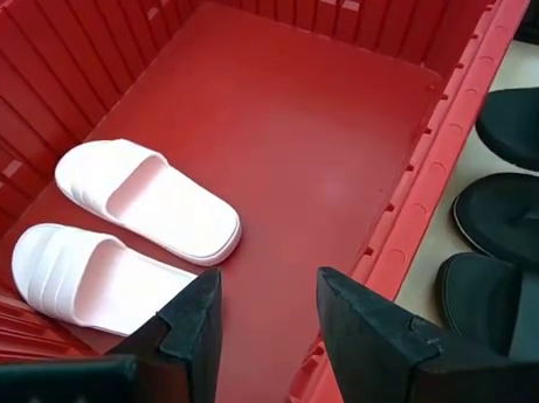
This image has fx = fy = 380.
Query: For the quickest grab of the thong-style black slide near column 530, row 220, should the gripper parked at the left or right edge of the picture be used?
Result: right
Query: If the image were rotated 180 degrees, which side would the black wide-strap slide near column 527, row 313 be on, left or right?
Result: left
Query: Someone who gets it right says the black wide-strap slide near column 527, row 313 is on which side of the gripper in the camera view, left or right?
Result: right
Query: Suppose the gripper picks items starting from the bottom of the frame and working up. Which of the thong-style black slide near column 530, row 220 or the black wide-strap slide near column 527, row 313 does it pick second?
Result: the thong-style black slide
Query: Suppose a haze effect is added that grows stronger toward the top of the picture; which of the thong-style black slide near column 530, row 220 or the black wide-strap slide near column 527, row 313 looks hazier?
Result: the thong-style black slide
